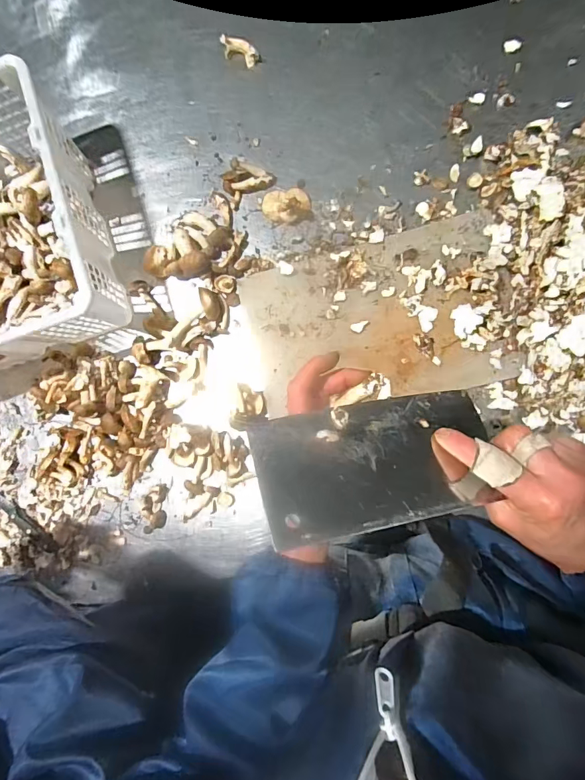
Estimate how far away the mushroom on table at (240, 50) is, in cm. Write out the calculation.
Opposite edges: (219, 41), (260, 60)
Physical size ≈ 7.4 cm
Size in the image = sqrt((260 - 219)^2 + (60 - 41)^2) = 45 px
Focal length ≈ 420 px
Distance from the camera = focal length * physical size / size in the image = 420 * 7.4 / 45 = 69.1 cm
